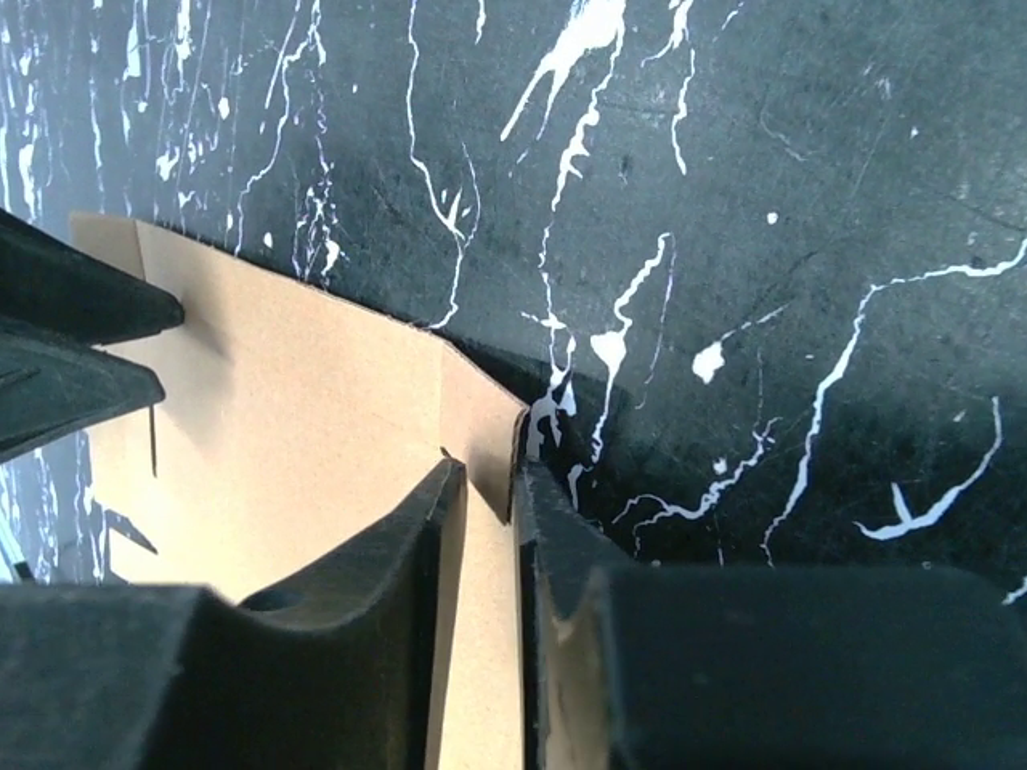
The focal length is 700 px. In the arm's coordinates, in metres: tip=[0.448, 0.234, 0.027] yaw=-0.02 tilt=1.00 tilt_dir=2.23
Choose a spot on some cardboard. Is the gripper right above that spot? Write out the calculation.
Cardboard: at (313, 409)
Where the gripper would land: (516, 465)
Gap right in the image ≈ -0.085 m
Gap up in the image ≈ 0.002 m
Image right, in the arm's axes = (cos(yaw), sin(yaw)) = (cos(-0.02), sin(-0.02)) = (1.000, -0.020)
Image up, in the arm's axes = (-sin(yaw), cos(yaw)) = (0.020, 1.000)
Move = gap right * image right + gap up * image up = -0.085 * (1.000, -0.020) + 0.002 * (0.020, 1.000) = (-0.085, 0.004) m
Target = tip + move = (0.448, 0.234) + (-0.085, 0.004) = (0.363, 0.238) m
Distance to move = sqrt((-0.085)^2 + 0.004^2) = 0.085 m
Lined up (within 0.02 m)? 0.085 >= 0.02, so no
